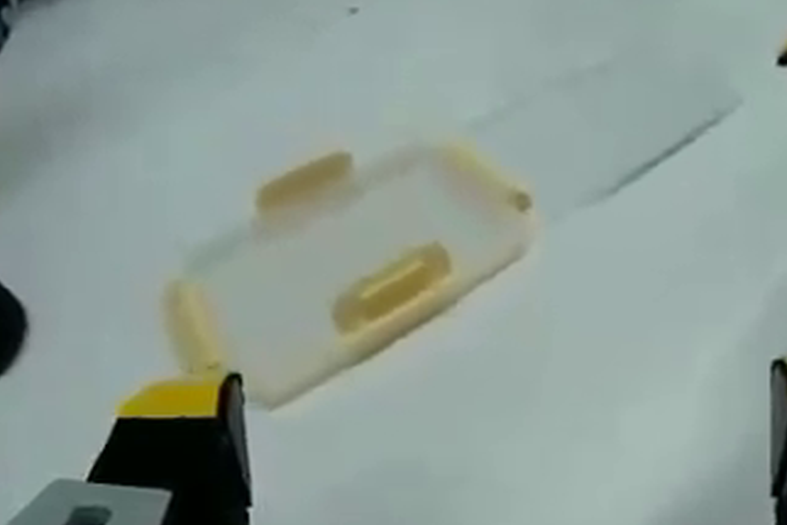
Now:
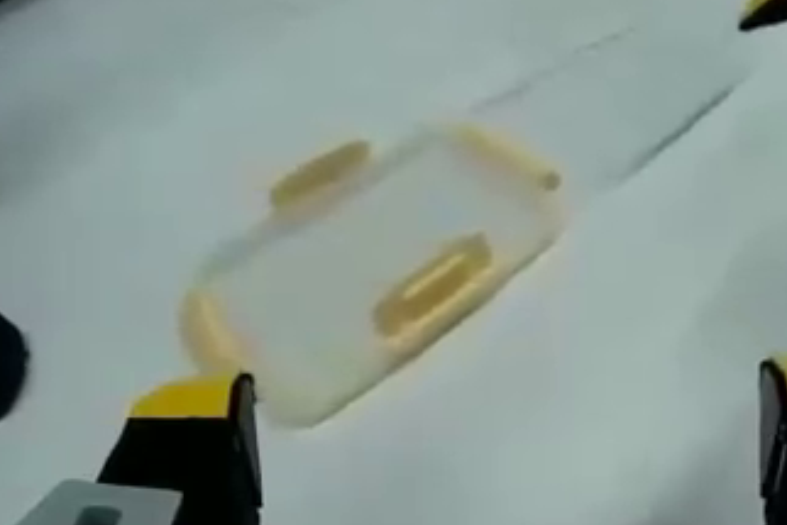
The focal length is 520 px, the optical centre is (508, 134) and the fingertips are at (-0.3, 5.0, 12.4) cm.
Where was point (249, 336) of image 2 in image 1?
[226, 326]
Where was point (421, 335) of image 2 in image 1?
[381, 334]
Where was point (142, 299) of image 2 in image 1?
[134, 284]
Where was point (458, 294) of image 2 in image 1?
[418, 298]
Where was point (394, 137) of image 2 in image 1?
[383, 150]
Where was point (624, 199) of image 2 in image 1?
[595, 220]
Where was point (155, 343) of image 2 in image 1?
[140, 321]
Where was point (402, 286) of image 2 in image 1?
[359, 287]
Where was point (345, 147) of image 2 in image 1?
[329, 158]
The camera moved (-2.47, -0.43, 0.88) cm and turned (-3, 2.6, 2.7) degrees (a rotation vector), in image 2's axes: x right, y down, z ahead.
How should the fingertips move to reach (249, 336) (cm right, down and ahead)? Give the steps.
In image 1: (226, 326)
Lens distortion: too large to triangulate
Depth by eye ≈ 20.4 cm
Right of the camera ≈ -11.9 cm
Down from the camera ≈ 9.3 cm
From the fingertips = (right, down, depth) - fingertips = (-11.9, 9.3, 20.4) - (-0.3, 5.0, 12.4) = (-11.6, 4.3, 8.0) cm
If I closed now, would that point be between the fingertips? no
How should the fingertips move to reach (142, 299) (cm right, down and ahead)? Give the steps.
In image 1: (134, 284)
Lens distortion: too large to triangulate
Depth by eye ≈ 21.2 cm
Right of the camera ≈ -19.1 cm
Down from the camera ≈ 8.6 cm
From the fingertips = (right, down, depth) - fingertips = (-19.1, 8.6, 21.2) - (-0.3, 5.0, 12.4) = (-18.8, 3.6, 8.8) cm
If I closed now, would that point be between the fingertips? no
